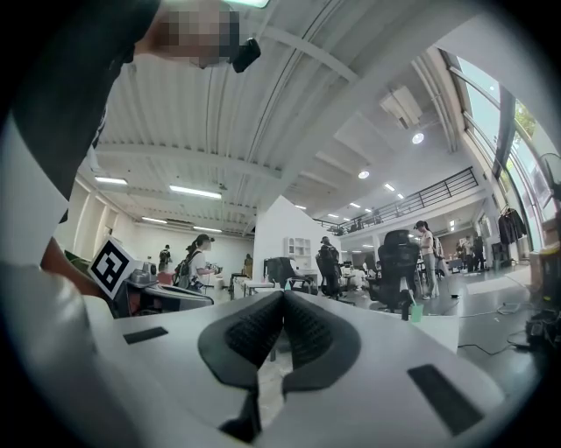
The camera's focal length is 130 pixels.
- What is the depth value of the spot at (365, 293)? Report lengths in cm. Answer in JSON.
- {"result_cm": 312.3}
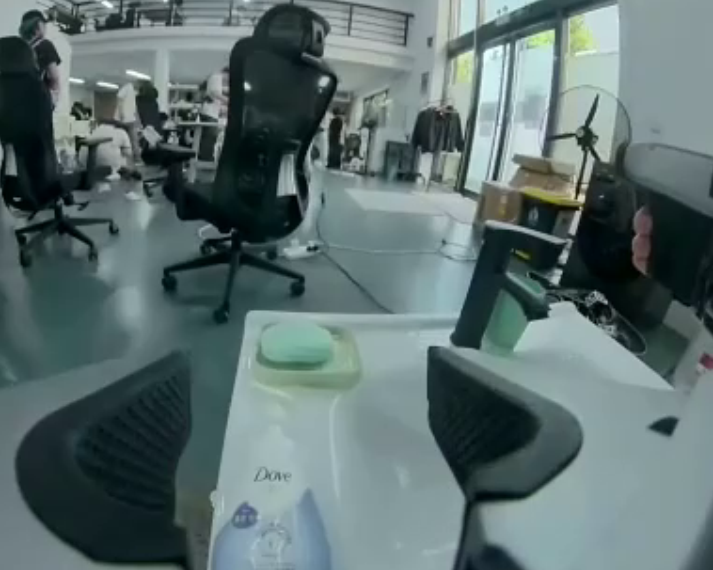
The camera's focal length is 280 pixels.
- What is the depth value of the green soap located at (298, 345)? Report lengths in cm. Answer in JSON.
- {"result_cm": 33.8}
